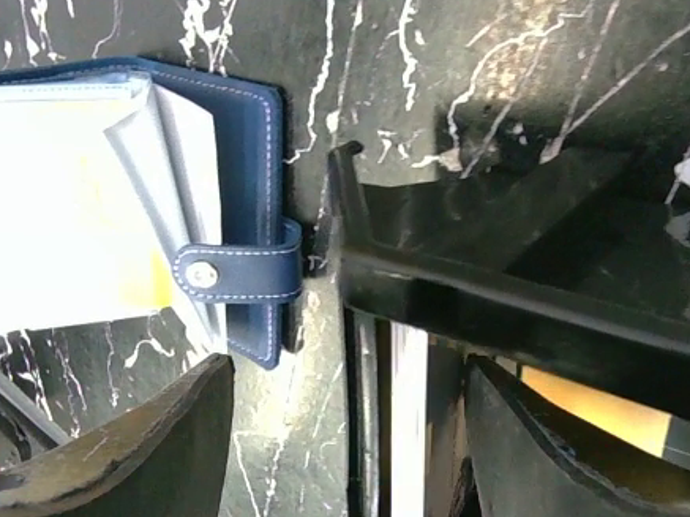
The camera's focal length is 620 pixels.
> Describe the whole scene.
On the left, a navy item with pale stitching and a snap strap lies on a dark marbled surface with white veins, with white sheets on top of it. On the right is a glossy black, open-framed object like a tray or organizer, with something white and something orange-yellow visible in it. Two dark gripper fingers reach in from the bottom edge.
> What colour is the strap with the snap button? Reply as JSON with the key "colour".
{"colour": "navy blue"}
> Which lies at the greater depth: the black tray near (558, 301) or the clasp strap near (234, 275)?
clasp strap
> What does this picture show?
A dark, white-veined marbled surface holds a navy item with a snap strap and white sheets, next to a black tray-like object, with dark gripper fingers at the bottom.
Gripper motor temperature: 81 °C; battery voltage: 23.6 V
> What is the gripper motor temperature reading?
The gripper motor temperature is 81 °C.
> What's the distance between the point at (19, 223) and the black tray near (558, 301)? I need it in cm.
19.4
